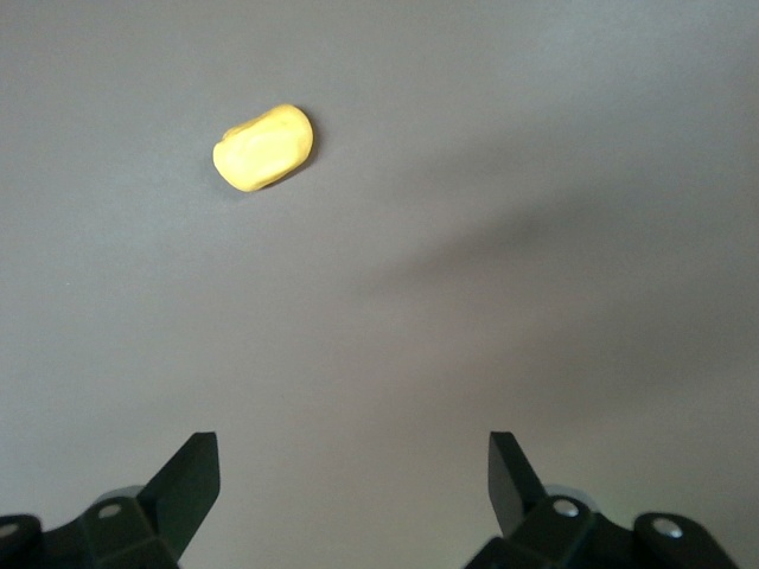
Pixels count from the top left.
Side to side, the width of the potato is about 5.7 cm.
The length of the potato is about 9.4 cm.
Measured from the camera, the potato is 40.7 cm away.
